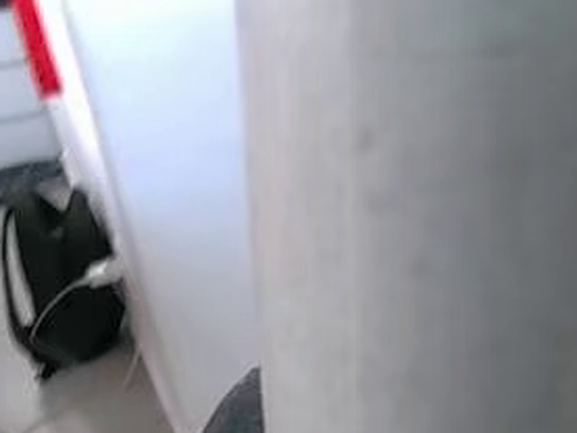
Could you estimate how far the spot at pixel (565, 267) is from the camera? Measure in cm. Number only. 4.8
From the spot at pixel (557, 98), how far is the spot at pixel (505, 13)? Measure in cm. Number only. 0.5
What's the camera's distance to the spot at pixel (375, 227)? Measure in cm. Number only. 5.2
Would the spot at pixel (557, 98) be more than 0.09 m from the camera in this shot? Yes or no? No.
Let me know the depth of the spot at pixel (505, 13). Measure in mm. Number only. 46
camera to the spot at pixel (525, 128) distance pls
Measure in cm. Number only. 4.7
